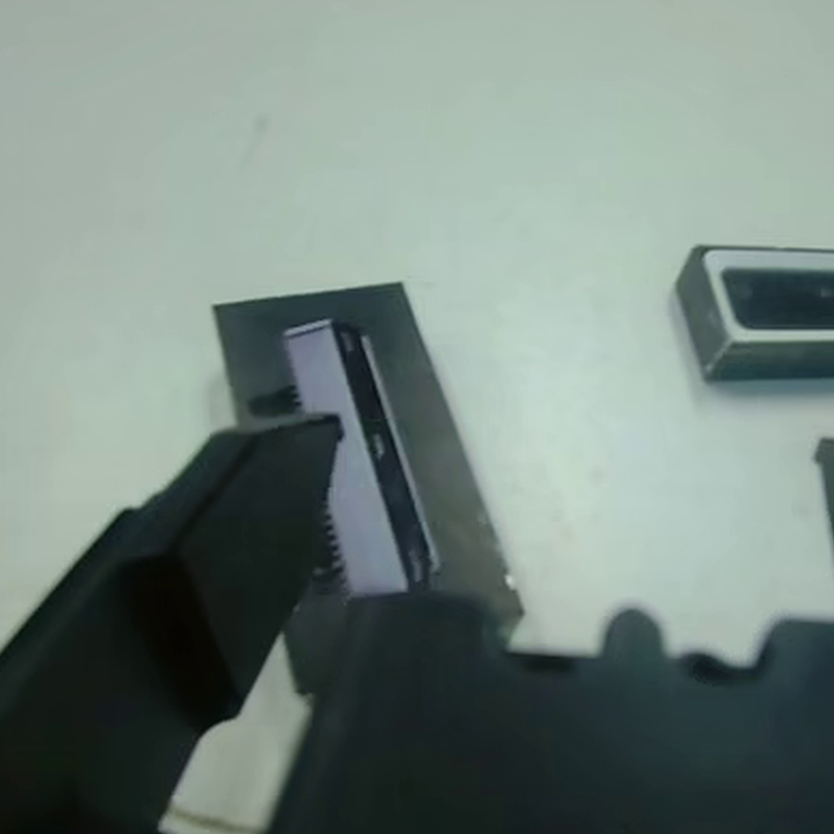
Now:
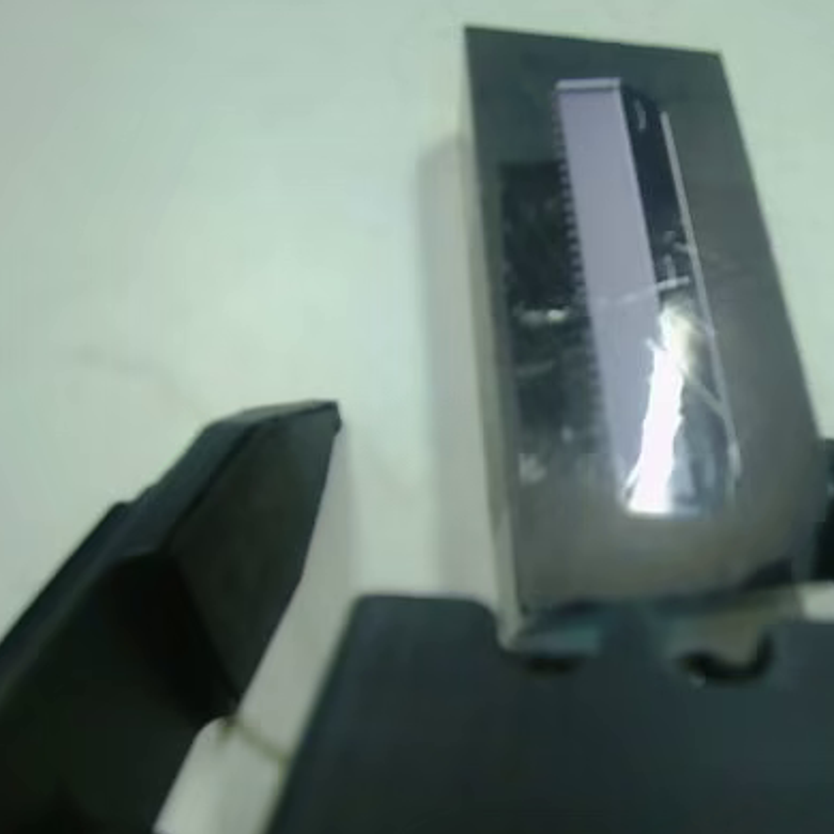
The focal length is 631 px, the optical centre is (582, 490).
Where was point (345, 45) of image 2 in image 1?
[130, 314]
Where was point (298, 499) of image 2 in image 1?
on the gripper
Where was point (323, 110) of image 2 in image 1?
[123, 367]
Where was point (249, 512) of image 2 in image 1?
on the gripper
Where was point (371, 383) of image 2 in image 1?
hidden
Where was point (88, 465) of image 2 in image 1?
hidden
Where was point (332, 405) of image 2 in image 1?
hidden
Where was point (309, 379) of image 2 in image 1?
hidden
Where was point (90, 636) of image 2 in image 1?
on the gripper
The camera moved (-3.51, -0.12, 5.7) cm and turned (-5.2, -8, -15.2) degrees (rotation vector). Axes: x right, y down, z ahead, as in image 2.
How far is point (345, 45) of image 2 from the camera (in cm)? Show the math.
Match in image 1: (130, 314)
Lens distortion: small
Without the rotation = (130, 314) rotated by (5.2, 8, 15.2) degrees = (302, 170)
Disparity in y = 170 - 45 = 125 px
Pixels from centre = 170 - 490 = -320 px
Depth = (focal length * move down - pixels from centre * move ahead) / disparity = (631 * (-0.12) - (-320) * 5.7) / 125 = (-75.72 - (-1824)) / 125 = 1748.28 / 125 = 14.0 cm
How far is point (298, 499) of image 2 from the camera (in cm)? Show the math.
Match in image 1: it moves with the camera, so can't triangulate
Depth ~ 9.7 cm
